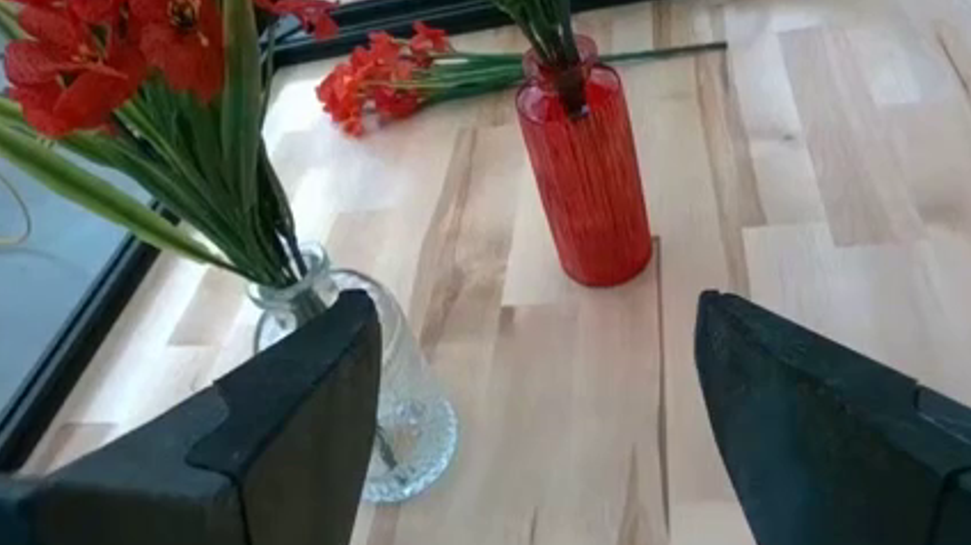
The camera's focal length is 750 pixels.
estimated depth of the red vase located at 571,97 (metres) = 0.34
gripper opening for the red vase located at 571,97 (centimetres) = 5
